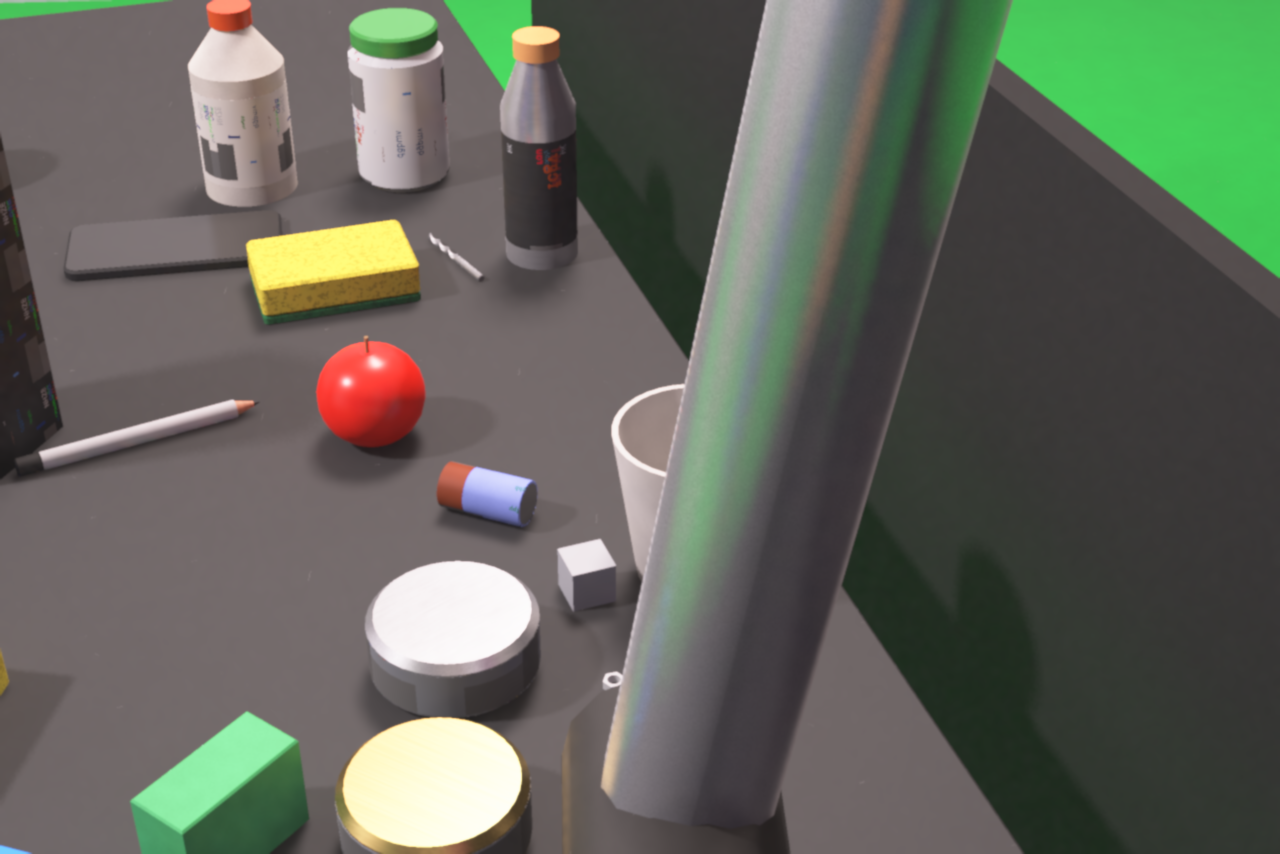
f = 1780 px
### What distance is there between the block seen at x=587, y=575 and the bottle seen at x=242, y=111?
I'd say 0.521 m.

### Is the bottle seen at x=242, y=111 at a shallower depth than the pen seen at x=130, y=436? Yes or no?
no

### Need depth of the block seen at x=587, y=575 from the camera.
Maybe 0.912 m.

